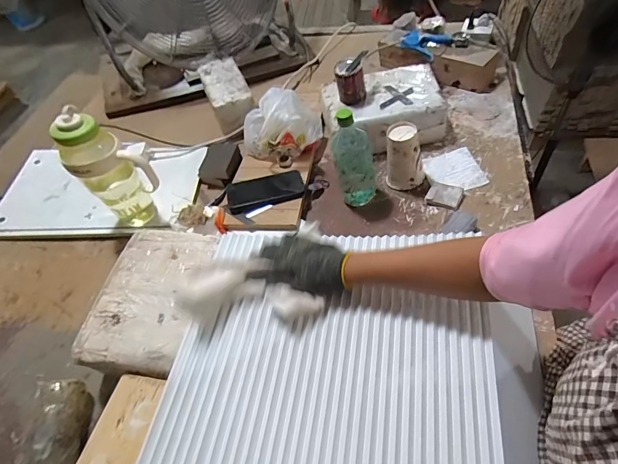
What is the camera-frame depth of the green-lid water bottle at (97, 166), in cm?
71.7
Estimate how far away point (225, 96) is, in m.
0.956
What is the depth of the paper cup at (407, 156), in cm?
78.1
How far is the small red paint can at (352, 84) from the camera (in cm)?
83.7
